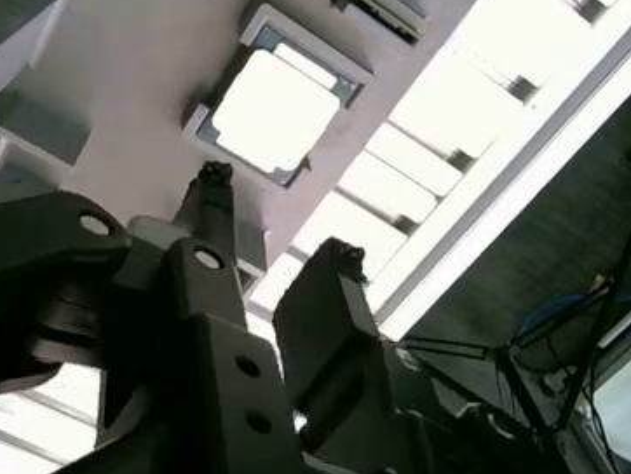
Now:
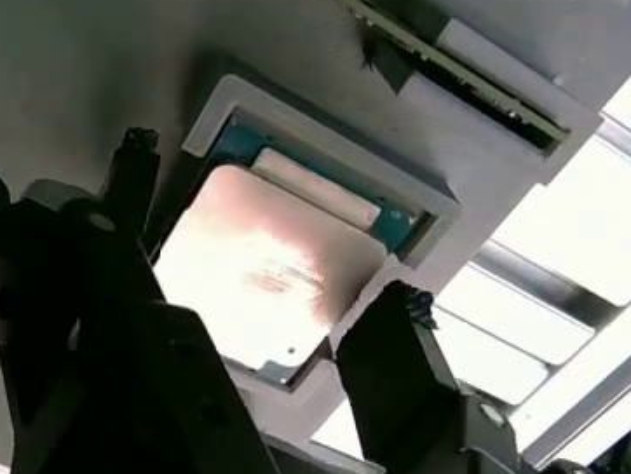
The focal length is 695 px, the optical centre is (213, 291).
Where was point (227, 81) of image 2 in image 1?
[263, 7]
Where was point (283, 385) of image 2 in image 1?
[283, 185]
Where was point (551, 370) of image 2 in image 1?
[438, 200]
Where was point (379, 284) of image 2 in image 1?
[337, 131]
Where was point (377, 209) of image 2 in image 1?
[335, 79]
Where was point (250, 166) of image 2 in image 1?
[272, 51]
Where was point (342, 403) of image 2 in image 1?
[316, 216]
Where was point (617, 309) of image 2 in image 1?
[473, 160]
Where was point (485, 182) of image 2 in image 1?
[393, 72]
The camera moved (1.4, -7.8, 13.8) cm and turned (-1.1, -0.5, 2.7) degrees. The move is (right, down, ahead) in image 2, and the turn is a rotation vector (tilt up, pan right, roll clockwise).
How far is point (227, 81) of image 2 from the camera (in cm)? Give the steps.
In image 1: (263, 7)
Lens distortion: small
Corrected for the turn = (263, 7) rotated by (1.1, 0.5, -2.7) degrees = (256, -11)
Shift in y = -11 − 81 = -92 px
Pixels from centre = -11 − 291 = -302 px
Depth = (focal length × move down − pixels from centre × move ahead) / shift = (695 × (-7.8) − (-302) × 13.8) / (-92) = (-5421 − (-4167.6)) / (-92) = -1253.4 / (-92) = 13.6 cm
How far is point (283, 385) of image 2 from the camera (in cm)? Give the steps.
In image 1: (283, 185)
Lens distortion: small
Corrected for the turn = (283, 185) rotated by (1.1, 0.5, -2.7) degrees = (284, 168)
Shift in y = 168 − 385 = -217 px
Pixels from centre = 168 − 291 = -123 px
Depth = (focal length × move down − pixels from centre × move ahead) / shift = (695 × (-7.8) − (-123) × 13.8) / (-217) = (-5421 − (-1697.4)) / (-217) = -3723.6 / (-217) = 17.2 cm
